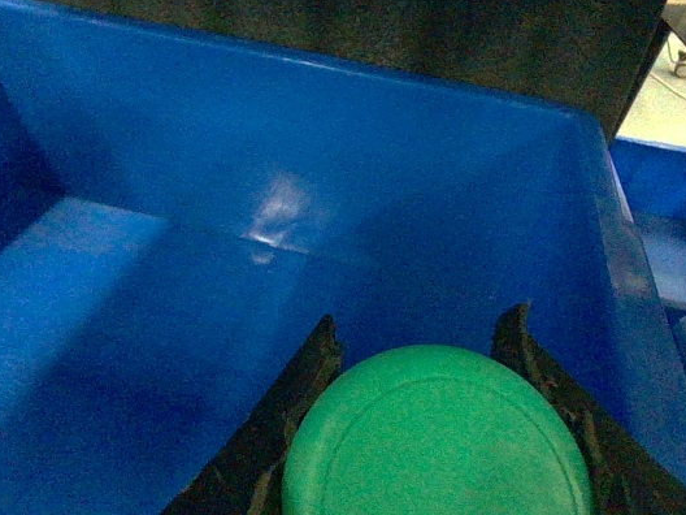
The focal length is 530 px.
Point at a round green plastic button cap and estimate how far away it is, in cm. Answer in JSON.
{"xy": [429, 429], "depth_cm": 6.8}
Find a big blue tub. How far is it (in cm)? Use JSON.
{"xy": [415, 195], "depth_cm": 35.7}
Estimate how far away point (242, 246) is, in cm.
41.8
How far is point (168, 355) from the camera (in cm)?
34.6
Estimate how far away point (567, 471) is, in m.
0.066
